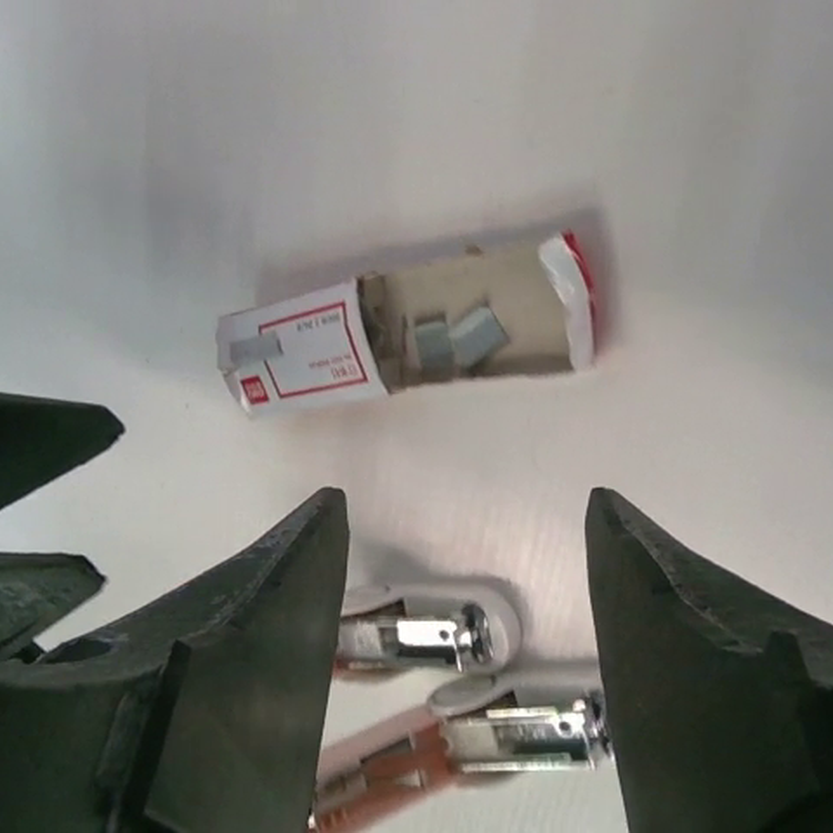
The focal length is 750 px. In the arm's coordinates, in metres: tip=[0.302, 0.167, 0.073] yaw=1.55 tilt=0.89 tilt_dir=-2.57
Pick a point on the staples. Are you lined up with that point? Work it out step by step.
Staples: at (455, 341)
Where the gripper would land if lowered straight down: (610, 441)
Offset right in the picture ≈ -0.050 m
Offset up in the picture ≈ 0.025 m
Picture right, in the arm's axes = (cos(yaw), sin(yaw)) = (cos(1.55), sin(1.55)) = (0.021, 1.000)
Picture up, in the arm's axes = (-sin(yaw), cos(yaw)) = (-1.000, 0.021)
Move = offset right × picture right + offset up × picture up = -0.050 × (0.021, 1.000) + 0.025 × (-1.000, 0.021) = (-0.026, -0.049) m
Target = tip + move = (0.302, 0.167) + (-0.026, -0.049) = (0.276, 0.118) m
Distance to move = √((-0.026)² + (-0.049)²) = 0.055 m
Lined up (within 0.02 m)? 0.055 ≥ 0.02, so no
